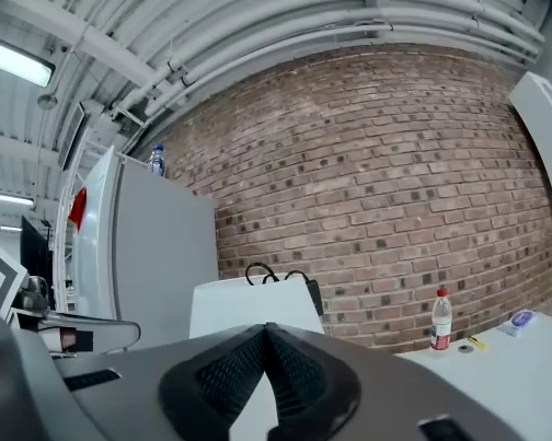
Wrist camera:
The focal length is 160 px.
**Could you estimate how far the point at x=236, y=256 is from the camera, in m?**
0.820 metres

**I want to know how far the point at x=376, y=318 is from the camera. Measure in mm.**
557 millimetres

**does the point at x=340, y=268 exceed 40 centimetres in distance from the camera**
yes

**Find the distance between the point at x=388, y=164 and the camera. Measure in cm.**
66.5 centimetres

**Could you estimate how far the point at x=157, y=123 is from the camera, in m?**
1.317 metres

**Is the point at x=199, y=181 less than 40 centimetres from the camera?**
no

